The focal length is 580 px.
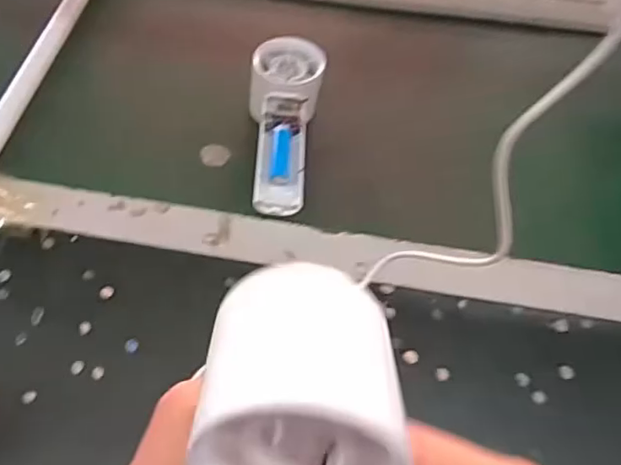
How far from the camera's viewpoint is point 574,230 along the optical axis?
20.01 inches

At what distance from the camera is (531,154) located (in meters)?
0.530

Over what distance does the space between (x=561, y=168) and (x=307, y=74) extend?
0.717 feet

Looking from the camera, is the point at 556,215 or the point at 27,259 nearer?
the point at 27,259

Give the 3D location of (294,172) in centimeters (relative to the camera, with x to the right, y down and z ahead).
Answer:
(-1.4, -4.5, 43.8)

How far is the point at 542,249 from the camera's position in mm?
521

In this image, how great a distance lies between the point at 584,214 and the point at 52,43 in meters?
0.470

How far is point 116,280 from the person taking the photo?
15.33 inches

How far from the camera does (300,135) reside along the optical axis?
0.460 meters

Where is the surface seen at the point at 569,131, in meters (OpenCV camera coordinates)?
(0.203, -0.083, 0.514)

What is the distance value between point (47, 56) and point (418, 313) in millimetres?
374

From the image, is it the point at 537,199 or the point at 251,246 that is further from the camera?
the point at 537,199

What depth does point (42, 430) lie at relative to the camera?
335 millimetres

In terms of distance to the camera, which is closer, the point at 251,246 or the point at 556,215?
the point at 251,246

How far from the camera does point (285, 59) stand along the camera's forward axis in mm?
484

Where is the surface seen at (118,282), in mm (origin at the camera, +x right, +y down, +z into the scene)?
(-133, 35, 389)

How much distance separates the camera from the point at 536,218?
0.528m

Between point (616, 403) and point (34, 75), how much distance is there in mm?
483

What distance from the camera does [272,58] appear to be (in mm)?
485

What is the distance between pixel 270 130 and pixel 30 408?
0.264 metres
